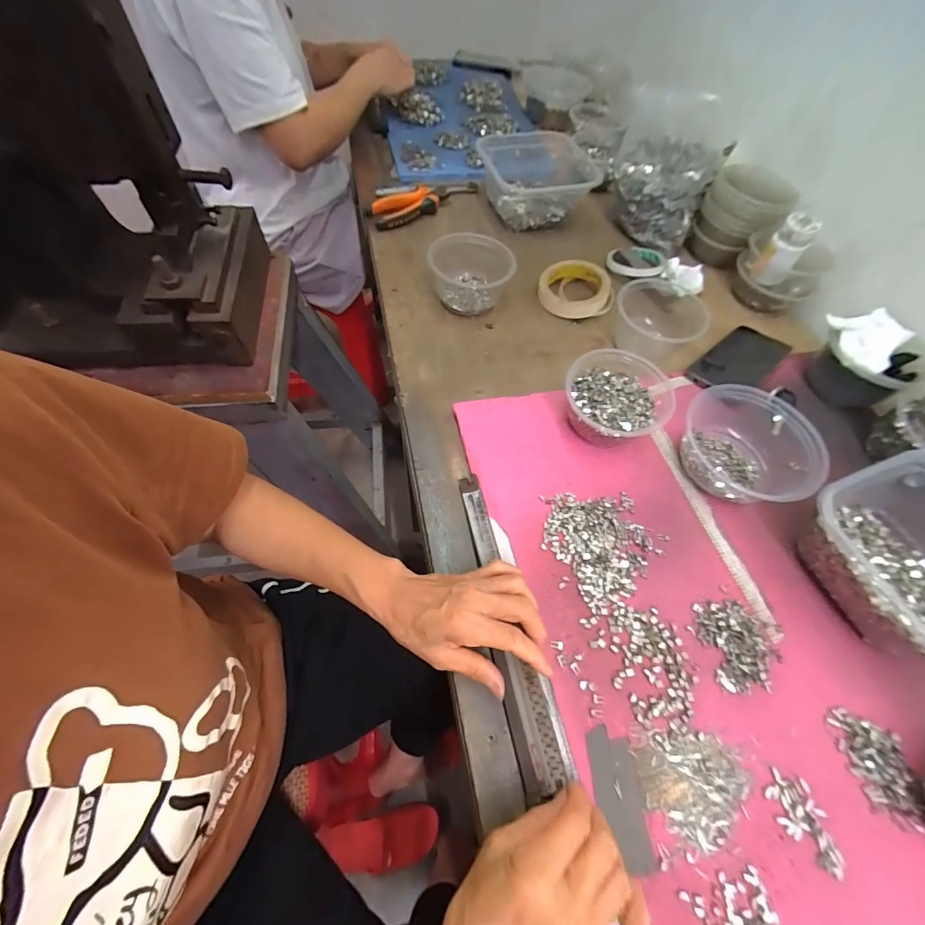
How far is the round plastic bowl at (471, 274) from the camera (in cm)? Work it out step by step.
Endpoints: (427, 266), (516, 266)
Physical size ≈ 12.3 cm
Size in pixels = 516 - 427 = 89 px
Focal length ≈ 400 px
Depth = focal length · physical size / size in pixels = 400 · 12.3 / 89 = 55.3 cm
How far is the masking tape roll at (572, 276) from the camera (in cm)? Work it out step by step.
Endpoints: (537, 291), (612, 291)
Physical size ≈ 11.0 cm
Size in pixels = 612 - 537 = 75 px
Depth = focal length · physical size / size in pixels = 400 · 11.0 / 75 = 58.7 cm
